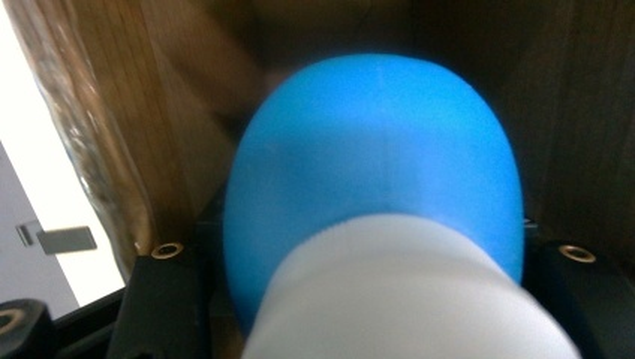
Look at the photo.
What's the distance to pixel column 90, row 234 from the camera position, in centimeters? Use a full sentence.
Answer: From where the picture was taken, pixel column 90, row 234 is about 26.2 cm away.
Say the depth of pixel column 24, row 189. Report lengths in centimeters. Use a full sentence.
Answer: From where the picture was taken, pixel column 24, row 189 is about 25.2 cm away.
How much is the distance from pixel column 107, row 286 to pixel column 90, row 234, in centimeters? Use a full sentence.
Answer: The vector from pixel column 107, row 286 to pixel column 90, row 234 has a length of 5.0 cm.
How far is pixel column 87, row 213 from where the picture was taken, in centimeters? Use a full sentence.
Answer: Pixel column 87, row 213 has a depth from the camera of 25.6 cm.
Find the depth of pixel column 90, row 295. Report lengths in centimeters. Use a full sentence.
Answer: Relative to the camera, pixel column 90, row 295 sits at a depth of 28.3 cm.
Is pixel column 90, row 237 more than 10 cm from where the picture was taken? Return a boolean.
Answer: True
